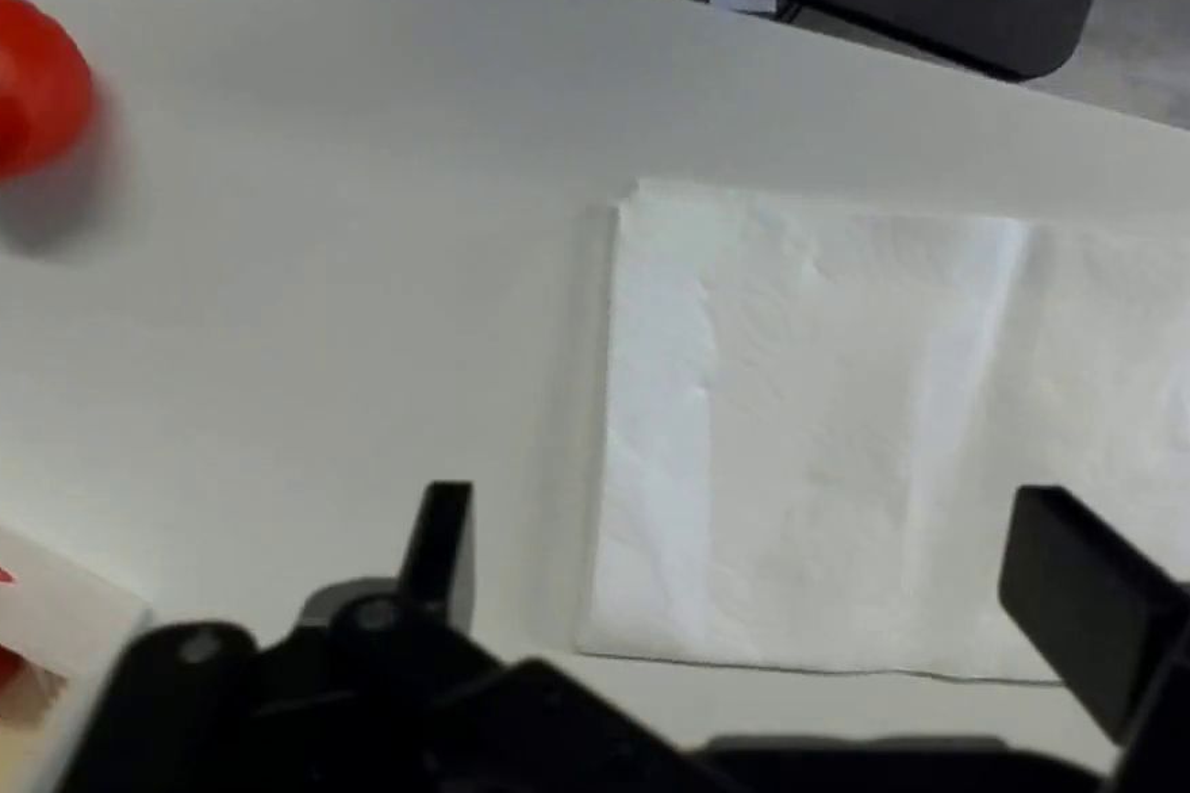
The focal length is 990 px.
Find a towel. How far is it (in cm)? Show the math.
Position in the image: (840, 458)
Edge pixels: (917, 673), (966, 217)
Size in pixels = √((966 - 917)² + (673 - 217)²) = 459 px
Actual size ≈ 18.2 cm
Distance = focal length · actual size / size in pixels = 990 · 18.2 / 459 = 39.3 cm
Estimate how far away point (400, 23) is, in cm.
34.5
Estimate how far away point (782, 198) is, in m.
0.366
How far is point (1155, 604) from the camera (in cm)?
12.5
